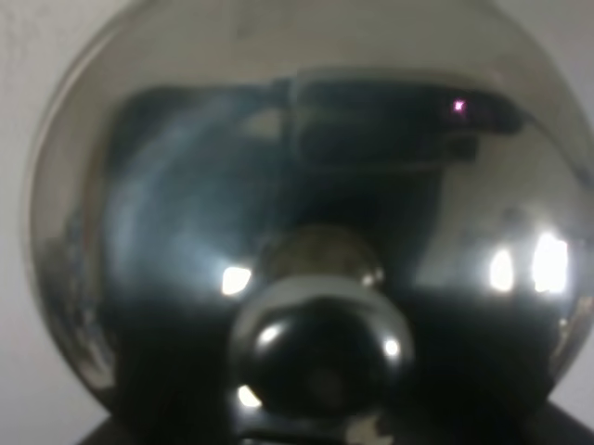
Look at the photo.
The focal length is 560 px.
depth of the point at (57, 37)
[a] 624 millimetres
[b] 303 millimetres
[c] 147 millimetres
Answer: [c]
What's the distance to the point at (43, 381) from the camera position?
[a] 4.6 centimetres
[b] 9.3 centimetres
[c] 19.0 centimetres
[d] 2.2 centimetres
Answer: [c]
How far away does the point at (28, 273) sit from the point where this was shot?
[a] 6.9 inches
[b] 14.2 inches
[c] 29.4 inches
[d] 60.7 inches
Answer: [a]
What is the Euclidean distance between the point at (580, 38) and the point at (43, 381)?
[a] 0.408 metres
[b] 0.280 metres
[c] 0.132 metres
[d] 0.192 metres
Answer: [d]
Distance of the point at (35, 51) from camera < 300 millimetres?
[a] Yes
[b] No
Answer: [a]
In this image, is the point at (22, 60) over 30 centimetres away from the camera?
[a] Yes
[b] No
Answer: [b]
